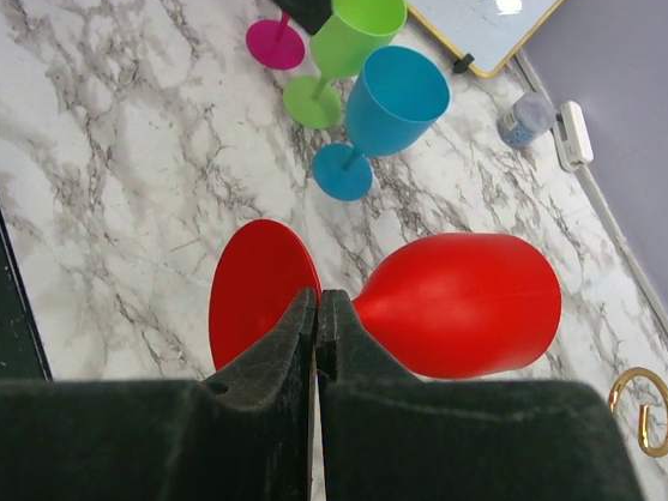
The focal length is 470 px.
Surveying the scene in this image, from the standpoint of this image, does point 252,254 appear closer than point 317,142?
Yes

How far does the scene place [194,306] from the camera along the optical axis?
449 mm

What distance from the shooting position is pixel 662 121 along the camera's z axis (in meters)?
0.608

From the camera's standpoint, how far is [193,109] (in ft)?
1.679

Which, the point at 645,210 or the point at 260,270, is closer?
the point at 260,270

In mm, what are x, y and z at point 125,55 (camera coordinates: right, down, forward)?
(-225, -210, 504)

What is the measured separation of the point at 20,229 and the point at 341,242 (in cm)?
30.4

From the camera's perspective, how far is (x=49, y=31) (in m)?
0.484

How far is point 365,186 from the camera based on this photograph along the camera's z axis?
0.552 metres

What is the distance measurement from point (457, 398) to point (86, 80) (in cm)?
55.1

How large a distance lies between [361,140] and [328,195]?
0.357ft

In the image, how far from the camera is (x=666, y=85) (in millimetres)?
592

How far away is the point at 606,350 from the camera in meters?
0.607

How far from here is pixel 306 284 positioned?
0.157 metres

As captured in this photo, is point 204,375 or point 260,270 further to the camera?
point 204,375

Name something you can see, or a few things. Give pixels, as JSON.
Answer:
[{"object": "pink glass", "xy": [274, 43]}, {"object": "bowl", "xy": [465, 303]}, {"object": "green glass", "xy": [359, 14]}]

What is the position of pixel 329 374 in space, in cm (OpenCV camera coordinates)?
(-0.1, 2.3, 8.7)

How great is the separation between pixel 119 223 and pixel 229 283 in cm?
31.1
